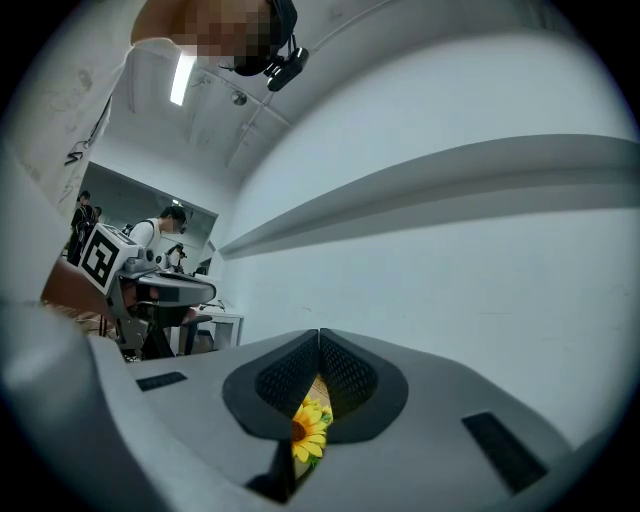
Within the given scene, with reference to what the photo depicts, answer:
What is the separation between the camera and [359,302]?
21.77 inches

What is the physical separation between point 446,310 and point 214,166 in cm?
368.0

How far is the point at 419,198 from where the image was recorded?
1.601 feet

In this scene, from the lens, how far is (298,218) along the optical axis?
2.910 ft

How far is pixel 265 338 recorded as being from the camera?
0.920 meters

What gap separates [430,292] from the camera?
1.289 ft

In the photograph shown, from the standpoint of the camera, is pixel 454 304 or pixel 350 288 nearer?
pixel 454 304

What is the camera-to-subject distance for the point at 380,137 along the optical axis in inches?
19.35

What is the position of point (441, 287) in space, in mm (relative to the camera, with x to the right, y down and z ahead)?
(361, 100, 374)

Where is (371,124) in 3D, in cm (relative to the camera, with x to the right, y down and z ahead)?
(23.6, -59.7, 55.1)

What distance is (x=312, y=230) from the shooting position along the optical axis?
0.878 metres

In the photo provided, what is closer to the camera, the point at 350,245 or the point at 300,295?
the point at 350,245

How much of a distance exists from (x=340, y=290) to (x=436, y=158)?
23.15 inches

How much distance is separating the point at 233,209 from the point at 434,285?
293.3cm

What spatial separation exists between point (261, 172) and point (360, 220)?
1646 mm

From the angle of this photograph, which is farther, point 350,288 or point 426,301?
point 350,288

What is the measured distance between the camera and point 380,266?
0.535 metres
